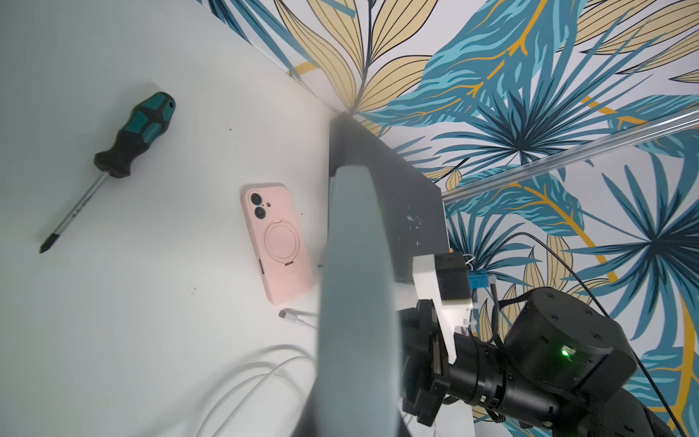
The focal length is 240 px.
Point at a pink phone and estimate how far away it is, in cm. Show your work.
Pixel: (285, 264)
Edge pixels: (263, 185), (293, 297)
Span in pixels = √((293 − 263)² + (297 − 185)²) = 116 px
Actual span ≈ 15.1 cm
Distance = focal length × actual span / span in pixels = 240 × 15.1 / 116 = 31.2 cm
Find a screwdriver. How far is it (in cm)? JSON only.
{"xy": [146, 125], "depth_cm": 23.9}
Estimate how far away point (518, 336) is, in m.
0.223
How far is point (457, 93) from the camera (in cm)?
52.5
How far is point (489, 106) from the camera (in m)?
0.561
